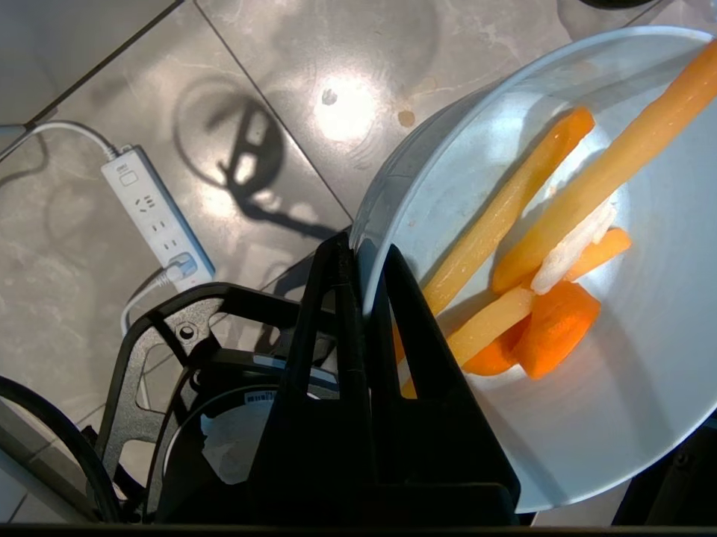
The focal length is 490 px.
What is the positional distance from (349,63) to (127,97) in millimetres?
297

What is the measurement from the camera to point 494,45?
27.07 inches

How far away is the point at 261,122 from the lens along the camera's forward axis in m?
0.659

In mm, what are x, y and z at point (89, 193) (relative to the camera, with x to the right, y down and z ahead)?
(-370, -104, 637)

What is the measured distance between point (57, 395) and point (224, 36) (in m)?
0.596

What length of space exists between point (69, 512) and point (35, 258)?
462 mm

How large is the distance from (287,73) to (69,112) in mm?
290

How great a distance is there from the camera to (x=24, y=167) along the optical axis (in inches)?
24.07

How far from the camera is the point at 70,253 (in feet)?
2.151

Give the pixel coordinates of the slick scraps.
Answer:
(553, 246)

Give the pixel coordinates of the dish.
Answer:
(657, 314)

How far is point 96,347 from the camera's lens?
70.9 centimetres

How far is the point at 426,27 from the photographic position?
0.662 m

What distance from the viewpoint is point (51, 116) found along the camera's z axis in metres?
0.600

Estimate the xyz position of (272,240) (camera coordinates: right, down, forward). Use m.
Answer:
(-0.130, -0.042, 0.713)

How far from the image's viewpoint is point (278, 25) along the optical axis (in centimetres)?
62.5
